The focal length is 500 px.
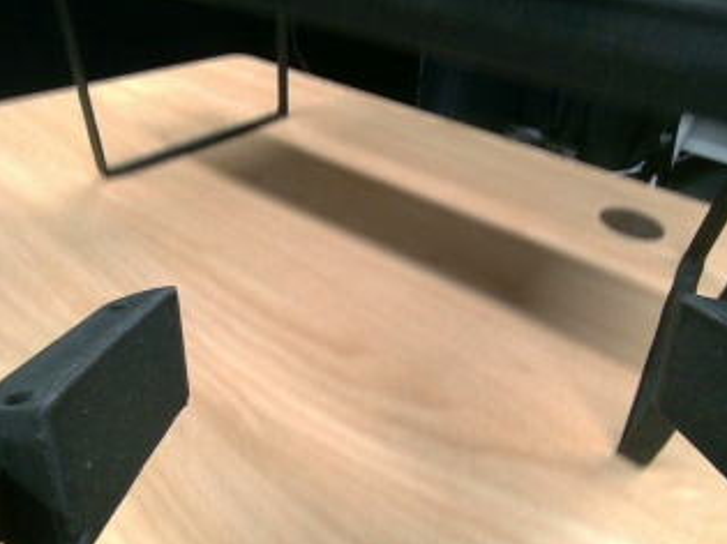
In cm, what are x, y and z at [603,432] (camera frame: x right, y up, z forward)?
(7.4, -4.9, 15.2)

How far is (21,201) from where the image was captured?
23.4 centimetres

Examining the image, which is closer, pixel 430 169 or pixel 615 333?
pixel 615 333

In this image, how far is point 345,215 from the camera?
0.24 meters

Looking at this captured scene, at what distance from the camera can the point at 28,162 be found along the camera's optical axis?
0.26m

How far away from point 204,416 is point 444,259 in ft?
0.39

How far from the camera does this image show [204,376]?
0.16 metres

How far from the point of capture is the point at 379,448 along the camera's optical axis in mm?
144

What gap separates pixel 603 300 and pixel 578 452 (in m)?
0.08

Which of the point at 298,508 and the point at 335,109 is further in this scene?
the point at 335,109

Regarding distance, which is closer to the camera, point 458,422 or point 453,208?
point 458,422

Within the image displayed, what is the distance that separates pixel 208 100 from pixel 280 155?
10.4 centimetres

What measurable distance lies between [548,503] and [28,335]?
0.562ft

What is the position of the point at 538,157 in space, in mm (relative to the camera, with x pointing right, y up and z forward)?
(108, 70, 306)

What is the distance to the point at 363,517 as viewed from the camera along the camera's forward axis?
0.420 ft

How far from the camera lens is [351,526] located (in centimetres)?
12.6

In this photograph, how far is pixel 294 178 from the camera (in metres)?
0.27

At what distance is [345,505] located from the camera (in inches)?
5.12

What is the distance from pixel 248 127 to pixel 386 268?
0.527 ft

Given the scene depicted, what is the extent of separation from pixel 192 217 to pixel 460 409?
0.15 m

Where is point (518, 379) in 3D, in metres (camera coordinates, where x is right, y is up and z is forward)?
(0.052, -0.036, 0.167)

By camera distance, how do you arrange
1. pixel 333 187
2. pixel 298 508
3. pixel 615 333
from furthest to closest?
pixel 333 187 > pixel 615 333 > pixel 298 508

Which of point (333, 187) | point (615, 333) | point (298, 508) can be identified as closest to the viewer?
point (298, 508)
